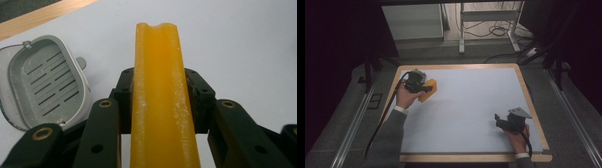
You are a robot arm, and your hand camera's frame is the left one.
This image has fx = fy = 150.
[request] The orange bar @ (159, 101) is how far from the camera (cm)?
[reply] Its depth is about 8.2 centimetres.
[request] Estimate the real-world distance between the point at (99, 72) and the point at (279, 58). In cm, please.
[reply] They're about 31.9 centimetres apart.
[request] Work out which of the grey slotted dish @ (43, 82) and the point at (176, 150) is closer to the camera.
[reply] The point at (176, 150), by the look of it.
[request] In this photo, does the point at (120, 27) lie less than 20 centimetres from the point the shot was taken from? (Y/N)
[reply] N
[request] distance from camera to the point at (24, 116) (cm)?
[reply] I'd estimate 17.5 centimetres.
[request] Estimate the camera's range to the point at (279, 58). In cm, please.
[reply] It's roughly 27.2 centimetres from the lens.
